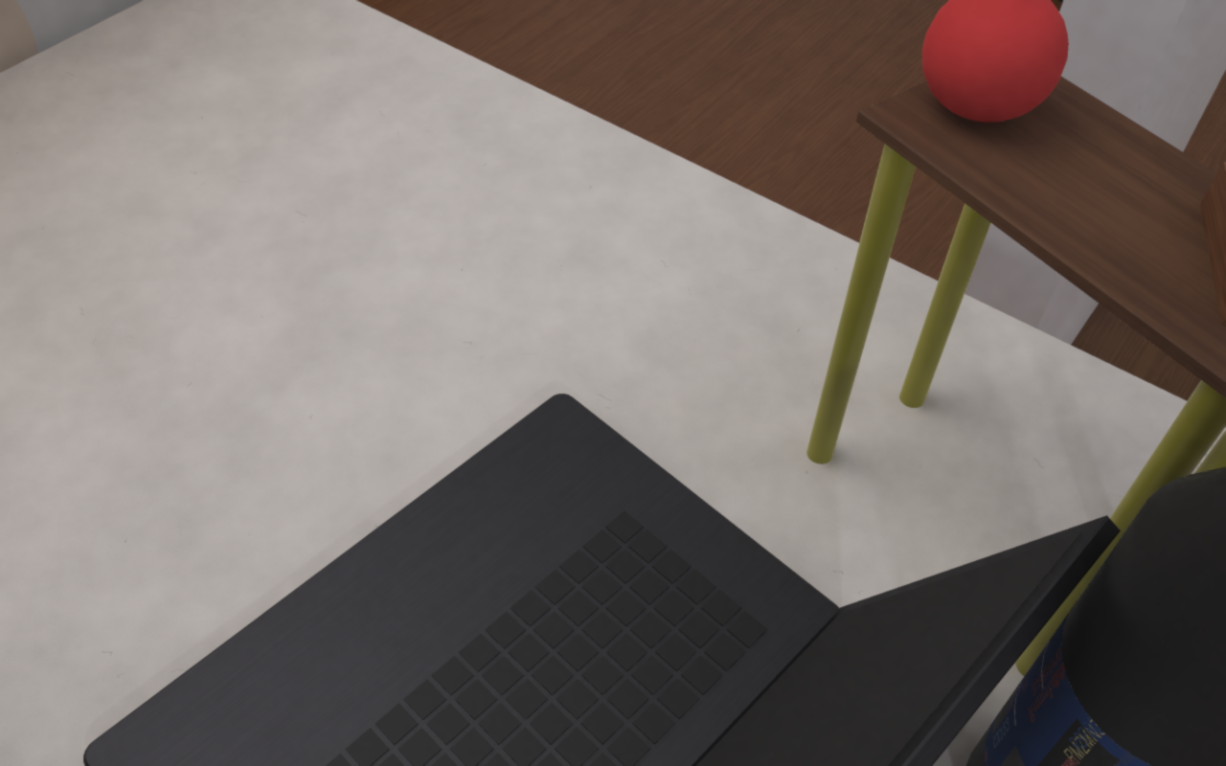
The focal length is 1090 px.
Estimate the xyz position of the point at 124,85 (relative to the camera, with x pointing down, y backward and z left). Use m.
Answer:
(-0.258, -0.945, 0.424)

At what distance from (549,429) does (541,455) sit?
21mm

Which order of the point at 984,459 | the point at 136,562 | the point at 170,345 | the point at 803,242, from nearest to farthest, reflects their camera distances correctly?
the point at 136,562
the point at 984,459
the point at 170,345
the point at 803,242

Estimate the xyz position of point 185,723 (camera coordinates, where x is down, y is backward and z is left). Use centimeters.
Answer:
(17.7, -56.8, 22.3)

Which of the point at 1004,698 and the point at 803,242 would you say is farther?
the point at 803,242

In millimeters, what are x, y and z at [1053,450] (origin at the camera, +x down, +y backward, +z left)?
(44, -706, -285)

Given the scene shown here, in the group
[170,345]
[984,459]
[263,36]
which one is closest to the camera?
[984,459]

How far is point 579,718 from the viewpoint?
22.55 inches

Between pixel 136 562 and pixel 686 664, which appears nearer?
pixel 686 664

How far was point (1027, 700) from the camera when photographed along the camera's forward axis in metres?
0.48

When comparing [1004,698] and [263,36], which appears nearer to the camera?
[1004,698]

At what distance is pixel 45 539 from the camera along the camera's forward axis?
0.65 meters

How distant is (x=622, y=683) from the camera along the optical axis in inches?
23.06

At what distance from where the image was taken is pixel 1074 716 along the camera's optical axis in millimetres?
438

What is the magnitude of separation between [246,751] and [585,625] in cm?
18.7

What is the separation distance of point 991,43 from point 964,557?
1.037 ft

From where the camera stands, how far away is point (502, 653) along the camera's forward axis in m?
0.60

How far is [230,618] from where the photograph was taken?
2.035 feet

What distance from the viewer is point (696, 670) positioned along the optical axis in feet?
1.94

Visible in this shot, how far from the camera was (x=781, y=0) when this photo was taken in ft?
8.22

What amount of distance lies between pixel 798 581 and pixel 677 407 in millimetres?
152

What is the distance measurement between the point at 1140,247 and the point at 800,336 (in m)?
0.33

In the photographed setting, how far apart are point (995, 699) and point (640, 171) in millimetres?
484
